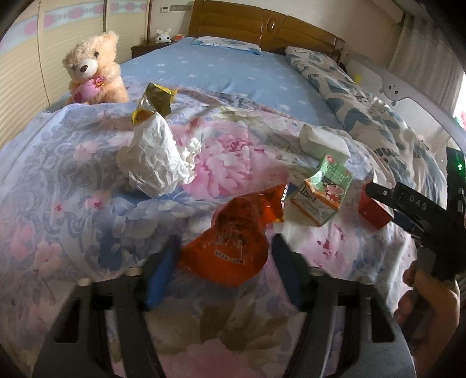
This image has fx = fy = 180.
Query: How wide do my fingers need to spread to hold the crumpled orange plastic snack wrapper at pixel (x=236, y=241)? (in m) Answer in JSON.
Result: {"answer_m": 0.046}
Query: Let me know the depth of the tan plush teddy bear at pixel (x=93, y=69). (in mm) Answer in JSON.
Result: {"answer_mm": 232}
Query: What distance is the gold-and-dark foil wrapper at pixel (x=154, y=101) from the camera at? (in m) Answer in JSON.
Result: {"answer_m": 0.207}
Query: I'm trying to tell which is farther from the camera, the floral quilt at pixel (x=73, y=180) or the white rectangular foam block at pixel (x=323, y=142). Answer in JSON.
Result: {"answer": "white rectangular foam block"}
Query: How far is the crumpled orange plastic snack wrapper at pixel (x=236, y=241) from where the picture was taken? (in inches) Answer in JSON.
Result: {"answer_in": 4.3}
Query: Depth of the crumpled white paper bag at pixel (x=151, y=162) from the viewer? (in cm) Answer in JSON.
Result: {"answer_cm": 13.5}
